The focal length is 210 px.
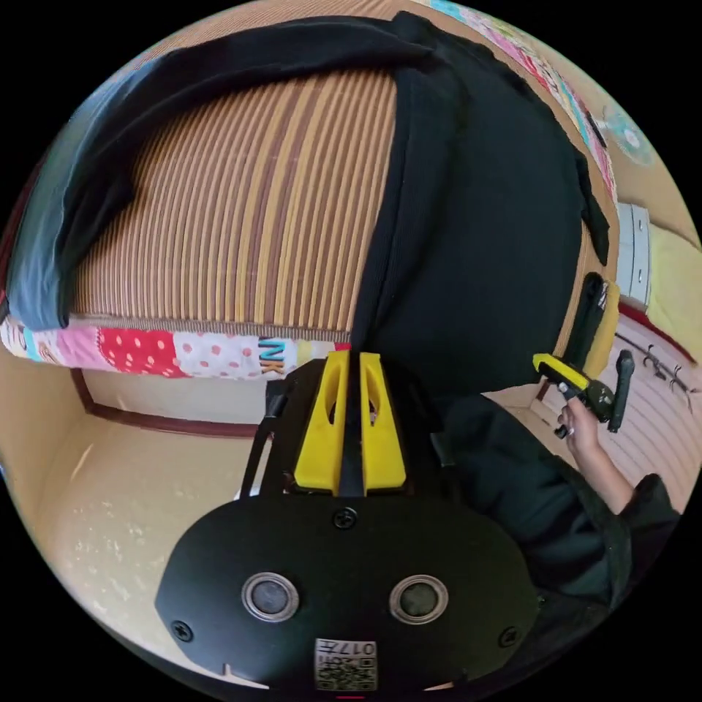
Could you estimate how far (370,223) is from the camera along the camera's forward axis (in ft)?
0.64

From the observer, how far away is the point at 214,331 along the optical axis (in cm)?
21.4
